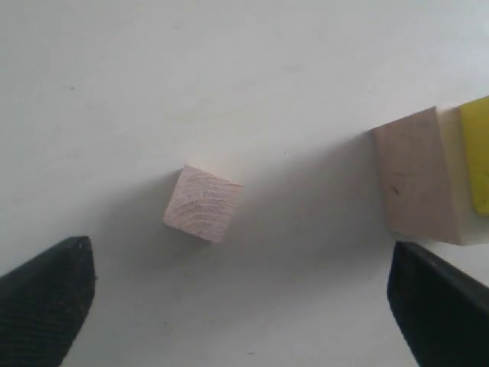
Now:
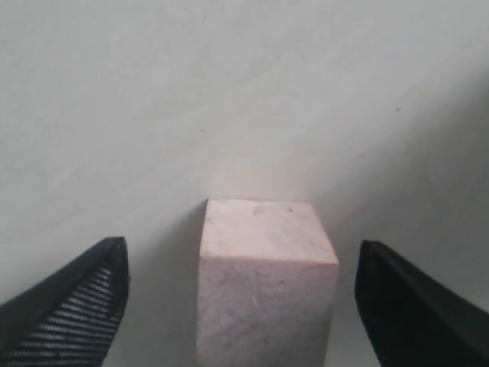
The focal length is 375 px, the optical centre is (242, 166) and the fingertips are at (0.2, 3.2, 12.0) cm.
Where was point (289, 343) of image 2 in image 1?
[210, 222]
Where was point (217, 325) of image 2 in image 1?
[180, 201]
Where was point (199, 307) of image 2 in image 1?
[174, 190]
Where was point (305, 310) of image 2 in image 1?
[222, 206]
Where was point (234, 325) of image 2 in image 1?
[187, 203]
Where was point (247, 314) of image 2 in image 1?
[196, 199]
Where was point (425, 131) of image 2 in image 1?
[296, 166]
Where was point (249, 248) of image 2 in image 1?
[205, 171]
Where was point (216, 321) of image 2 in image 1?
[180, 199]
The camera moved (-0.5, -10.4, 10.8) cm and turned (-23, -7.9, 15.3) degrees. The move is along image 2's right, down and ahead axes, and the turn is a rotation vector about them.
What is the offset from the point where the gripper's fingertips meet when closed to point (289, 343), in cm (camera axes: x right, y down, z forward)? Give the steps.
Same point in image 1: (210, 222)
Lens distortion: small
Without the rotation = (210, 222) rotated by (23, 7.9, -15.3) degrees = (257, 70)
Parallax in y = 70 - 343 = -273 px
Pixels from centre = 70 - 166 = -96 px
Depth = (focal length · move down - pixels from centre · move ahead) / parallax = (375 · (-10.4) - (-96) · 10.8) / (-273) = (-3900 - (-1036.8)) / (-273) = -2863.2 / (-273) = 10.5 cm
Right of the camera = (x - centre x) · depth / focal length = (289 - 242) · 10.5 / 375 = 1.3 cm
Down from the camera = (y - centre y) · depth / focal length = (343 - 166) · 10.5 / 375 = 5.0 cm
From the fingertips = (right, down, depth) - fingertips = (1.3, 5.0, 10.5) - (0.2, 3.2, 12.0) = (1.1, 1.8, -1.5) cm
Between the fingers? maybe
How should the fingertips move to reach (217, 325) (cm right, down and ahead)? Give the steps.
Same point in image 1: (180, 201)
Lens distortion: small
Without the rotation = (180, 201) rotated by (23, 7.9, -15.3) degrees = (222, 58)
Parallax in y = 58 - 325 = -267 px
Pixels from centre = 58 - 166 = -108 px
Depth = (focal length · move down - pixels from centre · move ahead) / parallax = (375 · (-10.4) - (-108) · 10.8) / (-267) = (-3900 - (-1166.4)) / (-267) = -2733.6 / (-267) = 10.2 cm
Right of the camera = (x - centre x) · depth / focal length = (217 - 242) · 10.2 / 375 = -0.7 cm
Down from the camera = (y - centre y) · depth / focal length = (325 - 166) · 10.2 / 375 = 4.3 cm
From the fingertips = (right, down, depth) - fingertips = (-0.7, 4.3, 10.2) - (0.2, 3.2, 12.0) = (-0.9, 1.1, -1.8) cm
Between the fingers? yes
